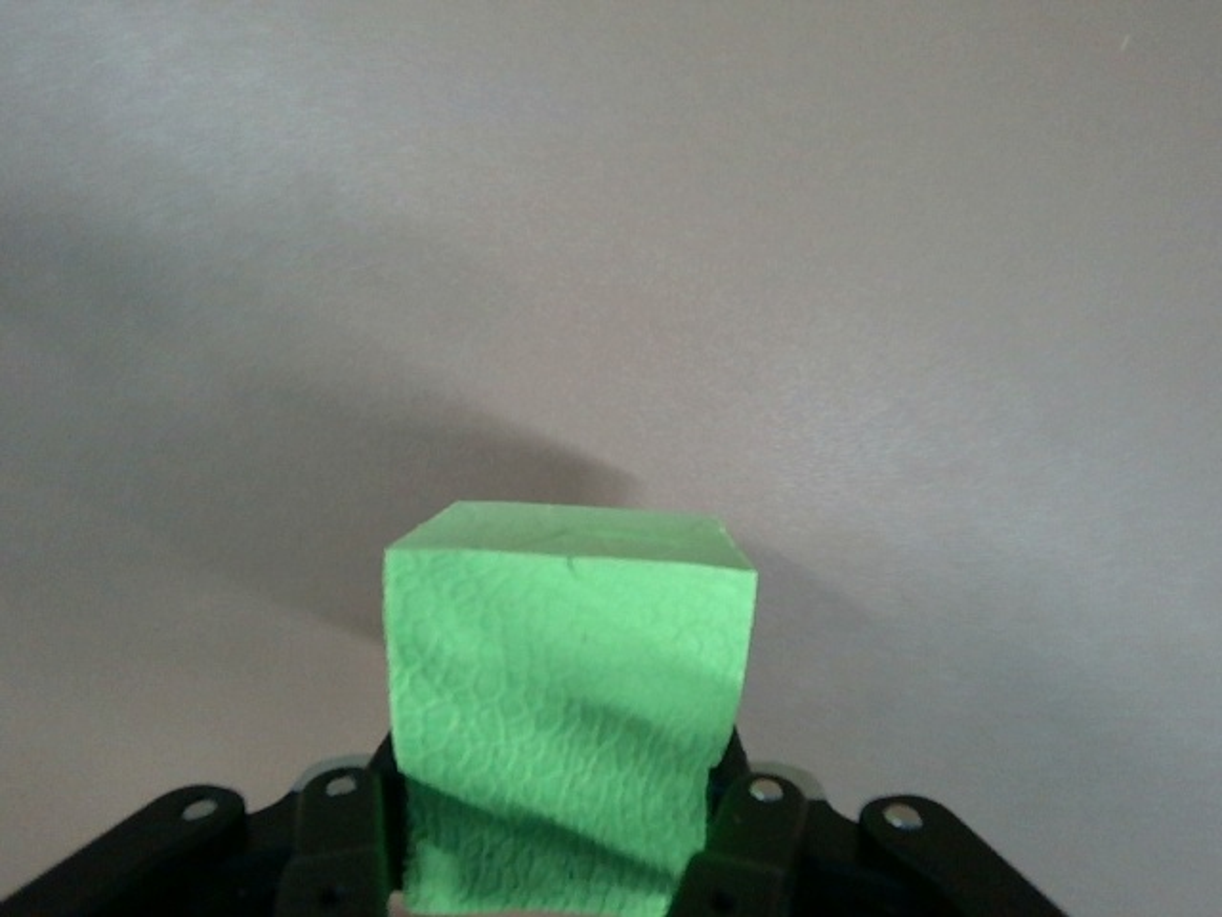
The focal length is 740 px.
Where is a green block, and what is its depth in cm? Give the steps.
Position in the image: (566, 640)
Edges: (389, 706), (733, 712)
Size in pixels = sqrt((733 - 389)^2 + (712 - 706)^2) = 344 px
True size ≈ 5.5 cm
Distance = focal length * true size / size in pixels = 740 * 5.5 / 344 = 11.8 cm
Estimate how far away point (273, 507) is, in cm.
21.5
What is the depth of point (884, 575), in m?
0.225
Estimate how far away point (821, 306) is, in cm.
21.3
